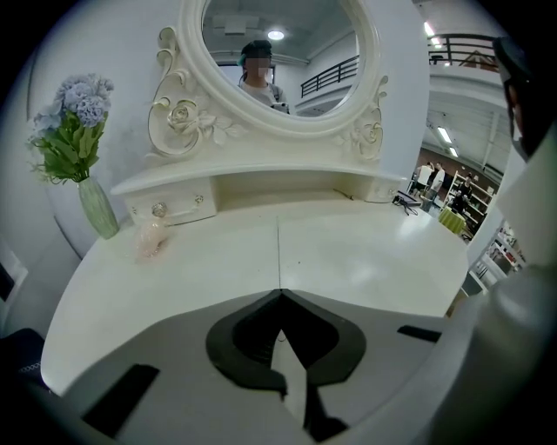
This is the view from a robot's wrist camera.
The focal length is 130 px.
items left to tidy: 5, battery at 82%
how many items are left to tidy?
5 items
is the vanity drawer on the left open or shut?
The left drawer is shut.
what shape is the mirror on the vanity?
The mirror looks round or oval.
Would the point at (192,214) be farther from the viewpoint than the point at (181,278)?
yes
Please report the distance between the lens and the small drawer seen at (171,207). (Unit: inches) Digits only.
7.1
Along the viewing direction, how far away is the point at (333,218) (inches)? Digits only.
9.7
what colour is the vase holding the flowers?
The vase is pale green.
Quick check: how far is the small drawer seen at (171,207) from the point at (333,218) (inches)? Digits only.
11.6
